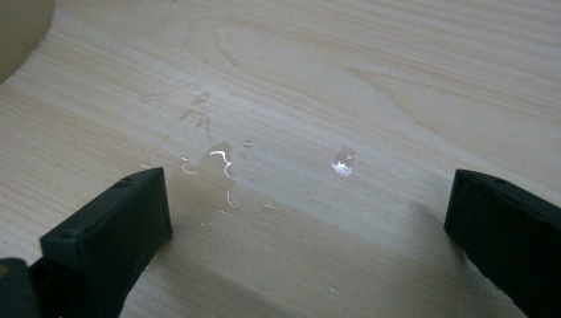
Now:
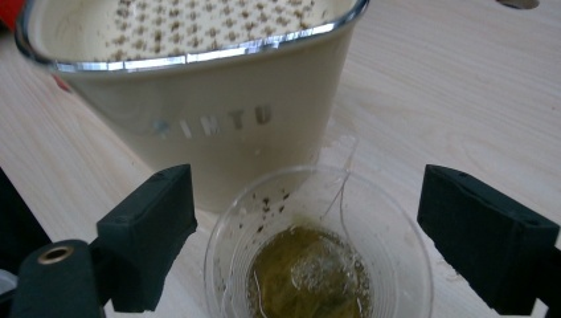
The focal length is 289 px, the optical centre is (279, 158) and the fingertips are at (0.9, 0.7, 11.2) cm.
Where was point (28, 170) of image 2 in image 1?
out of view
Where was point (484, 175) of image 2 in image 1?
[238, 68]
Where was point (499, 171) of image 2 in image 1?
[263, 59]
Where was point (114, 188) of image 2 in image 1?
out of view
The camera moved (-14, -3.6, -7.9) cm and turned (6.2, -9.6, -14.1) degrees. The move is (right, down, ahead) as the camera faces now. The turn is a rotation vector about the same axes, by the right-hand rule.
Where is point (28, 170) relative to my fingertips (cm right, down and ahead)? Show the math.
In image 1: out of view, so can't triangulate
Depth ≈ 22.6 cm
Right of the camera ≈ -19.9 cm
Down from the camera ≈ 0.9 cm
Offset = (right, down, depth) - fingertips = (-19.9, 0.9, 22.6) - (0.9, 0.7, 11.2) = (-20.8, 0.2, 11.4) cm
Between the fingers? no
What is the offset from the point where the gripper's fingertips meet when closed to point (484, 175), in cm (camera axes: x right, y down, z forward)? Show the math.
In image 1: (238, 68)
Lens distortion: small
Without the rotation = (238, 68) rotated by (-6.2, 9.6, 14.1) degrees = (305, 100)
Parallax in x = 305 - 484 = -179 px
Pixels from centre = 305 - 279 = 26 px
Depth = (focal length · move right - pixels from centre · move ahead) / parallax = (289 · (-14) - 26 · (-7.9)) / (-179) = (-4046 - (-205.4)) / (-179) = -3840.6 / (-179) = 21.5 cm
Right of the camera ≈ 15.4 cm
Down from the camera ≈ 1.3 cm
Offset = (right, down, depth) - fingertips = (15.4, 1.3, 21.5) - (0.9, 0.7, 11.2) = (14.5, 0.6, 10.3) cm
Between the fingers? no
